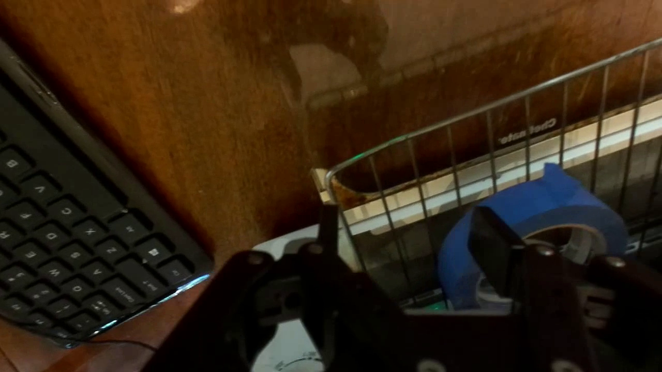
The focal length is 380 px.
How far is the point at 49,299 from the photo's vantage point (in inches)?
10.34

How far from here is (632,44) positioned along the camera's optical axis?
255mm

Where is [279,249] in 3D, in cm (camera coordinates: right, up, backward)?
(-4.2, -4.7, -29.1)

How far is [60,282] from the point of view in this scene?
260 mm

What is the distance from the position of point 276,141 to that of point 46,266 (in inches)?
6.78

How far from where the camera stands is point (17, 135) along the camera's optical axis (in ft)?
0.675

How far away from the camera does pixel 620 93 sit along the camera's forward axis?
0.899 ft

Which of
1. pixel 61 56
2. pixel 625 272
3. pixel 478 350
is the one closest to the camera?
pixel 478 350

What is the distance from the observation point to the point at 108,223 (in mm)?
244

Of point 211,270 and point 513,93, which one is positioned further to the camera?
point 211,270

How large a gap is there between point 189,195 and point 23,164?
91mm

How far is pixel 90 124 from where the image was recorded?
0.224 metres

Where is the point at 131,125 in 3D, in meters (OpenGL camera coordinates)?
(-0.122, 0.038, -0.229)

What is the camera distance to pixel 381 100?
0.247 m

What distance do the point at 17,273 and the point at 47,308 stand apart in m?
0.035

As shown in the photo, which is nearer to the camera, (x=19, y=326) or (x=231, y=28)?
(x=231, y=28)

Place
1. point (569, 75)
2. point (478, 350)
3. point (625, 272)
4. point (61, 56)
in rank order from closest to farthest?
point (478, 350)
point (625, 272)
point (61, 56)
point (569, 75)

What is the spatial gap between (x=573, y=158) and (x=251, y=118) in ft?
0.775

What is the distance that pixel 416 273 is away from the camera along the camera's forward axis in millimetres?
304

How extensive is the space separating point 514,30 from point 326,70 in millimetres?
120

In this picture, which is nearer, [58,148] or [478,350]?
[478,350]

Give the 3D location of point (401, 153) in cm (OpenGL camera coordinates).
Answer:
(4.8, 2.4, -27.1)

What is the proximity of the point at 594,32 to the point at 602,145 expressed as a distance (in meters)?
0.086
